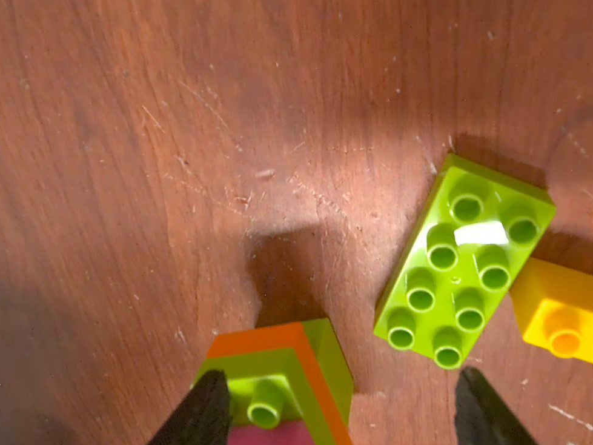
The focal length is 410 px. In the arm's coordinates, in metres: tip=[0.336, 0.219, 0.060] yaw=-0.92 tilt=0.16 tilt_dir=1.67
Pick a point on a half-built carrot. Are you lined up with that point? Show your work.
Half-built carrot: pixel (279, 360)
Where the gripper would land: (371, 267)
Error right in the image ≈ -0.023 m
Error up in the image ≈ -0.012 m
Image right, in the arm's axes = (cos(yaw), sin(yaw)) = (cos(-0.92), sin(-0.92)) = (0.606, -0.796)
Image up, in the arm's axes = (-sin(yaw), cos(yaw)) = (0.796, 0.606)
Move = error right × image right + error up × image up = -0.023 × (0.606, -0.796) + (-0.012) × (0.796, 0.606) = (-0.023, 0.011) m
Target = tip + move = (0.336, 0.219) + (-0.023, 0.011) = (0.313, 0.230) m
Distance to move = √((-0.023)² + 0.011²) = 0.025 m
Lined up (within 0.02 m)? 0.025 ≥ 0.02, so no
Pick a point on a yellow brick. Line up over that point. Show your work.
Yellow brick: pixel (584, 316)
Where the gripper would land: (371, 267)
Error right in the image ≈ 0.061 m
Error up in the image ≈ 0.004 m
Image right, in the arm's axes = (cos(yaw), sin(yaw)) = (cos(-0.92), sin(-0.92)) = (0.606, -0.796)
Image up, in the arm's axes = (-sin(yaw), cos(yaw)) = (0.796, 0.606)
Move = error right × image right + error up × image up = 0.061 × (0.606, -0.796) + 0.004 × (0.796, 0.606) = (0.040, -0.046) m
Target = tip + move = (0.336, 0.219) + (0.040, -0.046) = (0.376, 0.173) m
Distance to move = √(0.040² + (-0.046)²) = 0.061 m
Lined up before moving (within 0.02 m)? 0.061 ≥ 0.02, so no
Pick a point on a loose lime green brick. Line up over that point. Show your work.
Loose lime green brick: pixel (465, 259)
Where the gripper would land: (371, 267)
Error right in the image ≈ 0.029 m
Error up in the image ≈ 0.013 m
Image right, in the arm's axes = (cos(yaw), sin(yaw)) = (cos(-0.92), sin(-0.92)) = (0.606, -0.796)
Image up, in the arm's axes = (-sin(yaw), cos(yaw)) = (0.796, 0.606)
Move = error right × image right + error up × image up = 0.029 × (0.606, -0.796) + 0.013 × (0.796, 0.606) = (0.028, -0.015) m
Target = tip + move = (0.336, 0.219) + (0.028, -0.015) = (0.364, 0.204) m
Distance to move = √(0.028² + (-0.015)²) = 0.032 m
Lined up before moving (within 0.02 m)? 0.032 ≥ 0.02, so no
